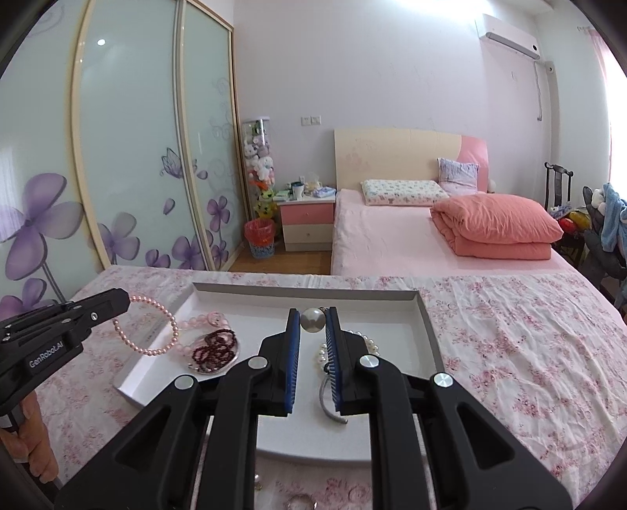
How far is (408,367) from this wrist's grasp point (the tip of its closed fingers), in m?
0.158

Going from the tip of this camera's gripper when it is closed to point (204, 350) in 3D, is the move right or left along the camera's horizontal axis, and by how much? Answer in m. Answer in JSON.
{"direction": "left", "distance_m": 0.124}

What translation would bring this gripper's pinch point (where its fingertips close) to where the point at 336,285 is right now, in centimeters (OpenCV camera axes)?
(3.5, 1.1, 24.4)

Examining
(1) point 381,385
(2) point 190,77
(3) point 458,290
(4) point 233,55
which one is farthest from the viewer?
(4) point 233,55

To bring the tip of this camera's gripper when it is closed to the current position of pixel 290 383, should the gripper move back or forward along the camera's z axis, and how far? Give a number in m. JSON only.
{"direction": "back", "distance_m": 0.061}

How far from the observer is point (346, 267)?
100.6 centimetres

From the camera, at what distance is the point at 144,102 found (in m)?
0.857

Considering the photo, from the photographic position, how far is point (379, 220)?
1433 mm

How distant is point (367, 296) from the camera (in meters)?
0.300

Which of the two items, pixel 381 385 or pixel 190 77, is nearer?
pixel 381 385

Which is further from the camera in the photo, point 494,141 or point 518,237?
point 494,141

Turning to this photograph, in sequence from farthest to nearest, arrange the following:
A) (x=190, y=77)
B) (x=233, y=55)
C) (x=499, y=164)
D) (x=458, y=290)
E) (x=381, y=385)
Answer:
(x=499, y=164)
(x=233, y=55)
(x=190, y=77)
(x=458, y=290)
(x=381, y=385)

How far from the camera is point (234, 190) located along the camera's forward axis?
202.9 cm

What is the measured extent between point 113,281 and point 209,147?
147.3 cm

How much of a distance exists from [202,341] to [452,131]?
7.926 feet

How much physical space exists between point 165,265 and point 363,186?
5.051 ft

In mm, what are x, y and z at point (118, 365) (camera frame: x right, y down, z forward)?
(-261, 148, 219)

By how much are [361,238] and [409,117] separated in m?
1.402

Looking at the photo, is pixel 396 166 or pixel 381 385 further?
pixel 396 166

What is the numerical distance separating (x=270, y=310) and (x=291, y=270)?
1523 mm

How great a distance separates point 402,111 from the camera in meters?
1.763

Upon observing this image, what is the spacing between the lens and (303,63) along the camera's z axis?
1656mm

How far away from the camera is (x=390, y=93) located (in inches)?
66.99

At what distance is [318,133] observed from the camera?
6.410 feet

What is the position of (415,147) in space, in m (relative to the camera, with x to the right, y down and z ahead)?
(0.899, -0.934, 1.831)

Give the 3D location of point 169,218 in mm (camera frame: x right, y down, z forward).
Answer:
(-838, -213, 1225)

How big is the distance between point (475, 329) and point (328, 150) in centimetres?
203.7
